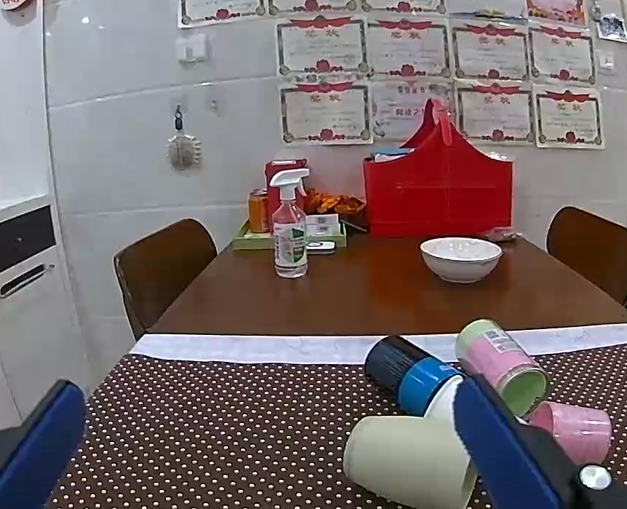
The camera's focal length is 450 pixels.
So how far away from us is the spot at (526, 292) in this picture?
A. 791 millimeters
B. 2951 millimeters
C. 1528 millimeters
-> A
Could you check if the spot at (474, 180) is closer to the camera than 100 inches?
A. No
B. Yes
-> B
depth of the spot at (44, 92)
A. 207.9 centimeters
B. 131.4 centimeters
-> B
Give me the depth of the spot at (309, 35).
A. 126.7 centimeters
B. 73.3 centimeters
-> A
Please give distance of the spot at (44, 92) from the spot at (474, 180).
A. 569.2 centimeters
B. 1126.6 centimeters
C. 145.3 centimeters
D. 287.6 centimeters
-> C
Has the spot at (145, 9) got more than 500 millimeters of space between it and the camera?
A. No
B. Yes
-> B
